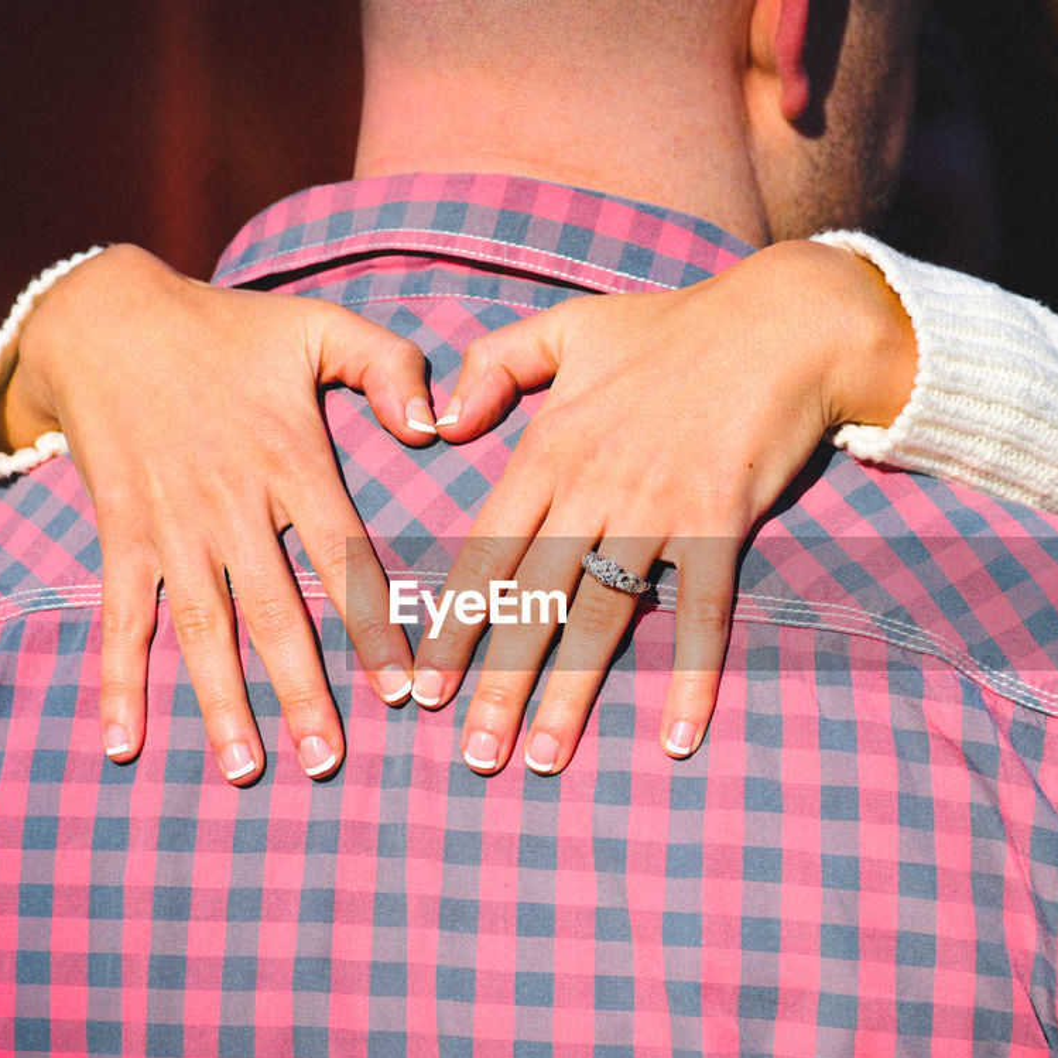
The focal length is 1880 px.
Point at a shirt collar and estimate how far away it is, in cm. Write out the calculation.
Position in the image: (482, 233)
Edges: (243, 226), (750, 249)
Apparent size = √((750 - 243)² + (249 - 226)²) = 508 px
Actual size ≈ 17.0 cm
Depth = focal length · actual size / apparent size = 1880 · 17.0 / 508 = 62.9 cm
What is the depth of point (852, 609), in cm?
57.0
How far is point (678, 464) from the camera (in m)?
0.565
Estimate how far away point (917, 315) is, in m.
0.584
